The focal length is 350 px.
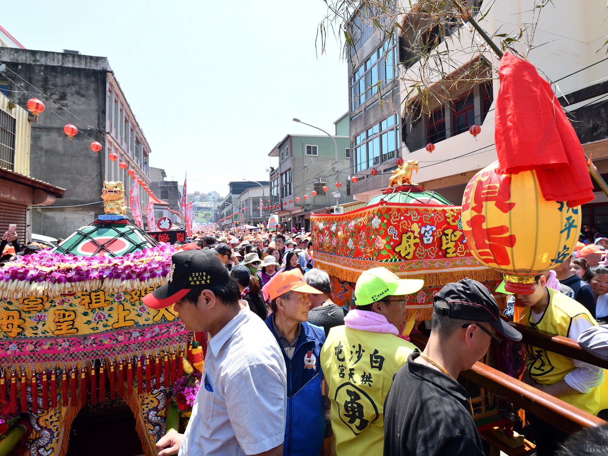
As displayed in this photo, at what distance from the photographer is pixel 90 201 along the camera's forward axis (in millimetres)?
18935

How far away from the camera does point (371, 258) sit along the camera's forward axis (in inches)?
149

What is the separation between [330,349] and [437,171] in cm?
1361

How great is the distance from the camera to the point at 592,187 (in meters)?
1.88

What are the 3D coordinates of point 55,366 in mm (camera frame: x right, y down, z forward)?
(-1986, 1114, 2837)

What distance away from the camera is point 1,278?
2.68 m

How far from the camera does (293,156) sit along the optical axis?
38.5 meters

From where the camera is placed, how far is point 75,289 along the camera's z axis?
9.18 ft

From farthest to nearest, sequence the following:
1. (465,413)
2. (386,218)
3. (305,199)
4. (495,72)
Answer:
1. (305,199)
2. (495,72)
3. (386,218)
4. (465,413)

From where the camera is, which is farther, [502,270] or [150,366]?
[150,366]

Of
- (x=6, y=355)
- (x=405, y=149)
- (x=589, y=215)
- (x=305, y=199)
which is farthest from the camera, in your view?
(x=305, y=199)

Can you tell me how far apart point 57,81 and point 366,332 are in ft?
75.1

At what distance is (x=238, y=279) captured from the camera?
431 cm

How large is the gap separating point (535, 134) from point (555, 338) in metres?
1.41

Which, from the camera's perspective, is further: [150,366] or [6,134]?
[6,134]

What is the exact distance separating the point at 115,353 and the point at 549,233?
131 inches

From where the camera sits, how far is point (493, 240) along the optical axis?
7.27ft

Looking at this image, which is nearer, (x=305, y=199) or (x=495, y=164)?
(x=495, y=164)

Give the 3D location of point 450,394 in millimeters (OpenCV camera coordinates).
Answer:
(603, 687, 1411)

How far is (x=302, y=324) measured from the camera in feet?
9.19

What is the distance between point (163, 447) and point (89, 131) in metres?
21.2

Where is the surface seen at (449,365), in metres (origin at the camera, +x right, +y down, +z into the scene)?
(0.67, 0.63, 1.57)

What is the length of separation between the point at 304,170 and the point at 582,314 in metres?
36.9
